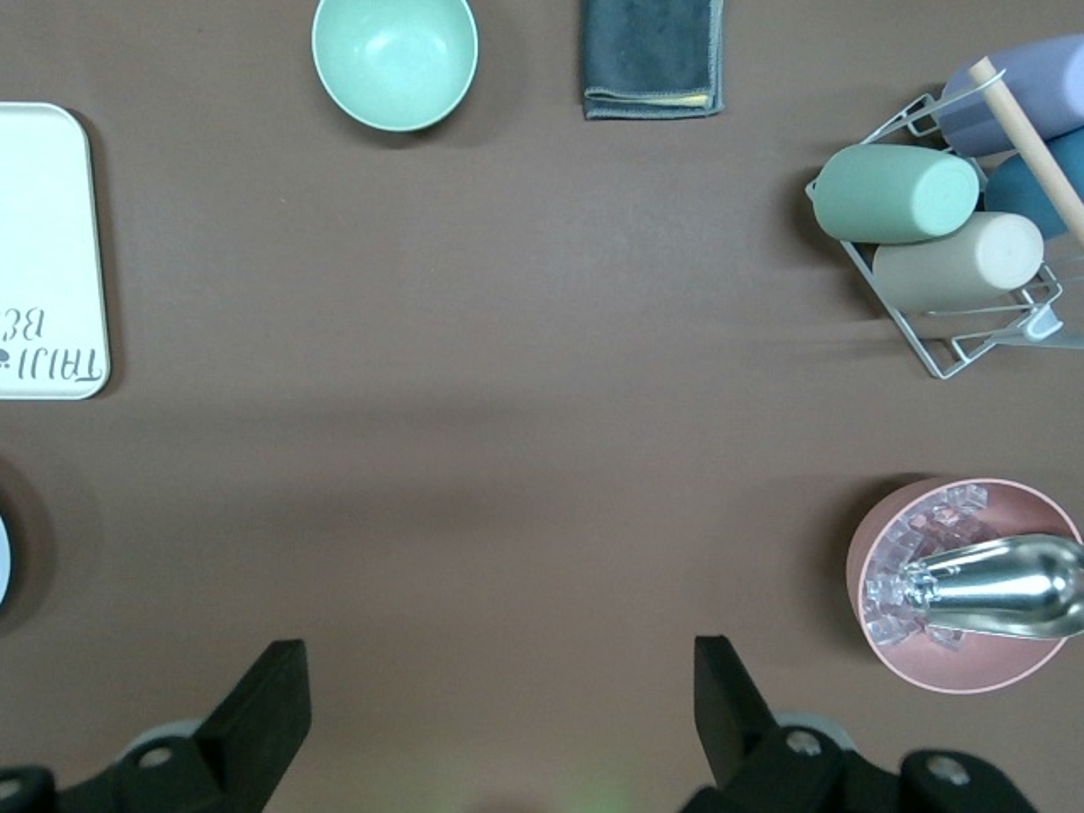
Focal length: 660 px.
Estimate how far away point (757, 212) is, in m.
0.599
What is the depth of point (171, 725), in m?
0.679
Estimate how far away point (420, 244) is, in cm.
60.4
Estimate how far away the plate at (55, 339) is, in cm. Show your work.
Actual size ≈ 26.6 cm
Opposite edges: (55, 105), (55, 398)
Apparent size = 398 − 105 = 293 px
Distance from the camera = focal length × actual size / apparent size = 660 × 26.6 / 293 = 59.9 cm
